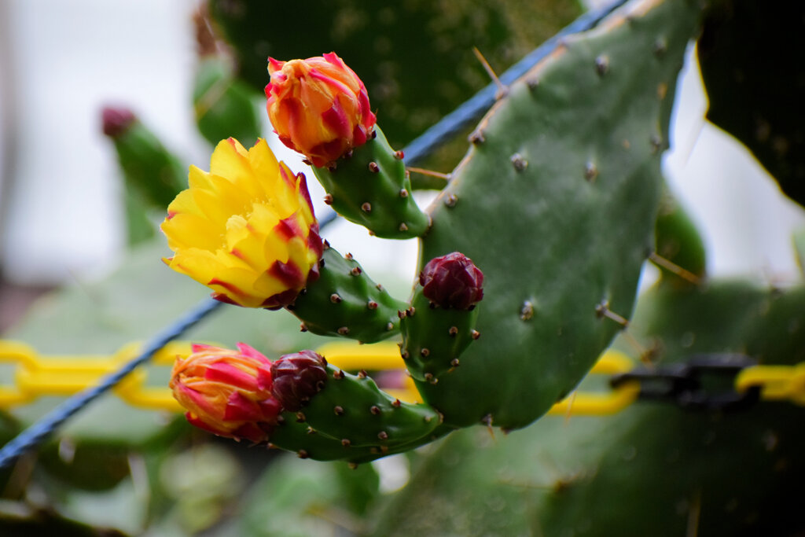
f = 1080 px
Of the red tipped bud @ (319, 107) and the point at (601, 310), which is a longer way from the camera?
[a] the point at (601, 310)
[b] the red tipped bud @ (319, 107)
a
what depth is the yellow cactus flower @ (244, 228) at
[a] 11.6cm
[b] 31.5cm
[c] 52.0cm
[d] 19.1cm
b
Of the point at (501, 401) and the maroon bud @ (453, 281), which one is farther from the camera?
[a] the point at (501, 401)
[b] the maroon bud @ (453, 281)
a
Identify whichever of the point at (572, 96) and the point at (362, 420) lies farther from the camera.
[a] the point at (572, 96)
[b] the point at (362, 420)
a
